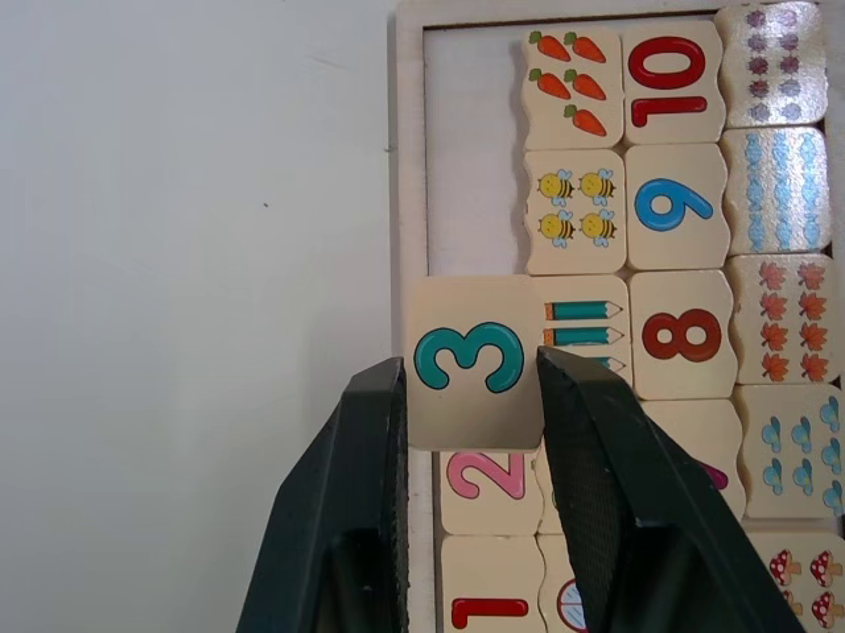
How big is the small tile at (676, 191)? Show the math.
Actual size ≈ 3.5 cm
Opposite edges: (675, 145), (680, 268)
Size in pixels = √((680 - 675)² + (268 - 145)²) = 123 px
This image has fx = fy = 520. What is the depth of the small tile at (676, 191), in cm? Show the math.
Distance from the camera = focal length · actual size / size in pixels = 520 · 3.5 / 123 = 14.8 cm
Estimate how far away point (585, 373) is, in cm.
8.3
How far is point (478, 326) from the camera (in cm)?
10.0
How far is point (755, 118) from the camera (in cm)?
14.3
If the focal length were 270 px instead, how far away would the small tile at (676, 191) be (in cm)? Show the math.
Distance from the camera = focal length · actual size / size in pixels = 270 · 3.5 / 123 = 7.7 cm
